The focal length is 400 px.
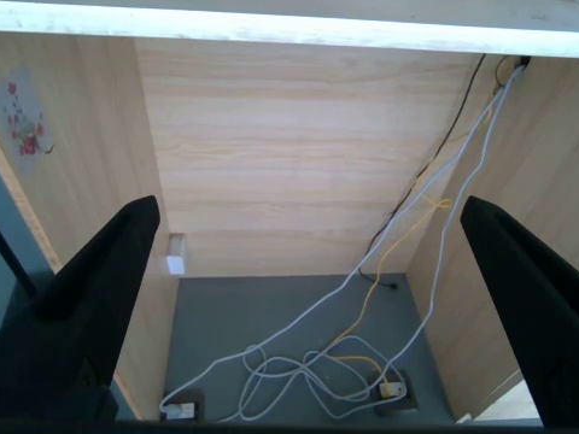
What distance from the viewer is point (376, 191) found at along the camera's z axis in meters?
1.076

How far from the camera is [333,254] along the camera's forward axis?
49.14 inches

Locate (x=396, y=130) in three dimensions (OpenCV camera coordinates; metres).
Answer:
(0.249, -0.196, 0.949)

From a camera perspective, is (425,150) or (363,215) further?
(363,215)

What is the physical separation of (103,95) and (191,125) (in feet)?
0.963

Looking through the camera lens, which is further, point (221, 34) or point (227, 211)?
point (227, 211)

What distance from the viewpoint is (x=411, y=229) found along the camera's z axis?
1193mm

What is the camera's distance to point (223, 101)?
2.797ft

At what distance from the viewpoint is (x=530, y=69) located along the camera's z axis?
81.3cm

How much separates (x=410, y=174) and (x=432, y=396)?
60.3cm

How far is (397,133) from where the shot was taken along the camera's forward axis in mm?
955

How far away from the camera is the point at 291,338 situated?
116.6 cm

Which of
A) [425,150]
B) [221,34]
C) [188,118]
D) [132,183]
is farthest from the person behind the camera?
[425,150]

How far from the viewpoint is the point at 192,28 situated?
0.908ft

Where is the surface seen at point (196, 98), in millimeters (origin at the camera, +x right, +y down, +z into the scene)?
(-189, -240, 839)

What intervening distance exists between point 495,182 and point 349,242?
17.28 inches

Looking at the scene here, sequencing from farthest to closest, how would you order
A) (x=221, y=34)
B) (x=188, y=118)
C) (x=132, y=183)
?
(x=188, y=118)
(x=132, y=183)
(x=221, y=34)

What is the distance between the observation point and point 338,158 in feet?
3.249

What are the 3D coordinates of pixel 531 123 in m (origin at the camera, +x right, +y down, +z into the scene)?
(0.476, -0.183, 0.810)

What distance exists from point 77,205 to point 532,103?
2.709ft

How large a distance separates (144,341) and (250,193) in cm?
42.5

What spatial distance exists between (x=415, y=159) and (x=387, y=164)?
0.068 metres

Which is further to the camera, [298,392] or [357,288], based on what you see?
[357,288]
